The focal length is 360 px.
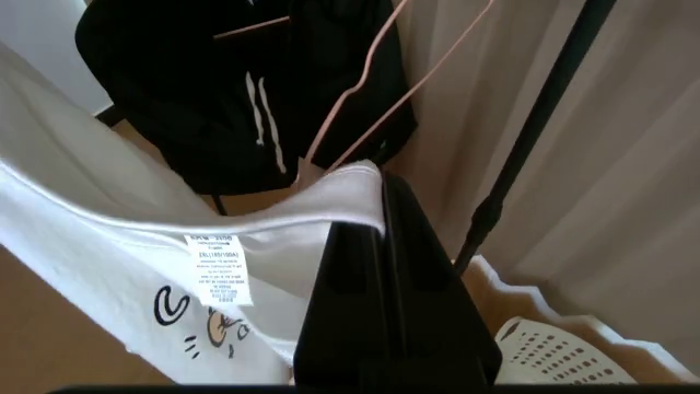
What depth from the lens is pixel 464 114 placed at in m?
0.912

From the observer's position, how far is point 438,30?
744mm

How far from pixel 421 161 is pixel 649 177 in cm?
52.0

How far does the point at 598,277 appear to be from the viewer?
98.4 centimetres

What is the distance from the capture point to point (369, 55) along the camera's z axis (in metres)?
0.560

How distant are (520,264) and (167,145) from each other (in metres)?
1.029

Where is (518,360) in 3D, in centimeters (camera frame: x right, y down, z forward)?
(50.7, 48.1, 105.9)

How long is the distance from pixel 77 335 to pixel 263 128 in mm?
1122

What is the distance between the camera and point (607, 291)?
100.7 centimetres

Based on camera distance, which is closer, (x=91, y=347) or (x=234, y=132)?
(x=234, y=132)

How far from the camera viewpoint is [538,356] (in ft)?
3.274

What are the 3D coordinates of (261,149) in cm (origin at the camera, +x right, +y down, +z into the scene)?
(-15.6, -8.9, 64.1)

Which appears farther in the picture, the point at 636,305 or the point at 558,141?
the point at 636,305

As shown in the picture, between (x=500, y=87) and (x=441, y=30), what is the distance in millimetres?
181

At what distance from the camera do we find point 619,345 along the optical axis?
3.785 feet

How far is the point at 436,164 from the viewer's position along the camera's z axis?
105.9 cm

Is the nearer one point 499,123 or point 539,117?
point 539,117

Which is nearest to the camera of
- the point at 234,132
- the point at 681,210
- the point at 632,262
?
the point at 234,132

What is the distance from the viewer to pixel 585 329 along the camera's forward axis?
117.7cm

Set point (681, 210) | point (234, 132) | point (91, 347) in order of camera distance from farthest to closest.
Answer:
point (91, 347), point (681, 210), point (234, 132)

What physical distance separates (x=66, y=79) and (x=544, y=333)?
1.976 metres

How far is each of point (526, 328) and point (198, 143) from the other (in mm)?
872

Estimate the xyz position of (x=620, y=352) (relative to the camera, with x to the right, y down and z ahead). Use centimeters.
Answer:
(87.4, 49.4, 114.0)
